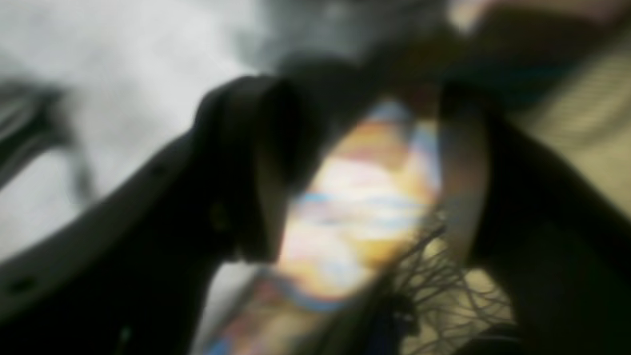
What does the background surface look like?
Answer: Blurry, pale grey and tan areas
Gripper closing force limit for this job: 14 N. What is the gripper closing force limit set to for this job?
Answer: The gripper closing force limit is 14 N.
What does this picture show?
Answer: A very blurry close-up shows two dark gripper fingers on either side of a bright, multicoloured item, with a pale grey area to the left and thin dark tangled strands on a tan area at the lower right.
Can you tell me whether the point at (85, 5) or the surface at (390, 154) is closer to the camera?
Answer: In this photo, of the point at (85, 5) and the surface at (390, 154), the one closer to the camera is the surface at (390, 154).
